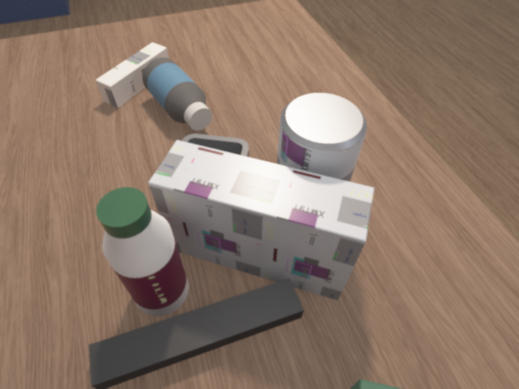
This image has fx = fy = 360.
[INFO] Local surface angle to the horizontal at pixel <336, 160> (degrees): 90
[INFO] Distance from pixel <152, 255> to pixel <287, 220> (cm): 9
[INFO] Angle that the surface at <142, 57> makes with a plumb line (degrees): 89
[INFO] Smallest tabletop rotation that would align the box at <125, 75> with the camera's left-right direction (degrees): 59
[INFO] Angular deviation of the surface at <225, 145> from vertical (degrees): 1
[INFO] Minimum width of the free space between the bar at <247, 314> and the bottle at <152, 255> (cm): 1
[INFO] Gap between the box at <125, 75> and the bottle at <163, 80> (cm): 2
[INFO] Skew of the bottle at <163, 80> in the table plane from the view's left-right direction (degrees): 54
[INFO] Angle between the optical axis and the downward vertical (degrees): 38
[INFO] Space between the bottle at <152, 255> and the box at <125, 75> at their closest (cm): 24
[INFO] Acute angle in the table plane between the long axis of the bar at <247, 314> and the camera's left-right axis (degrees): 20
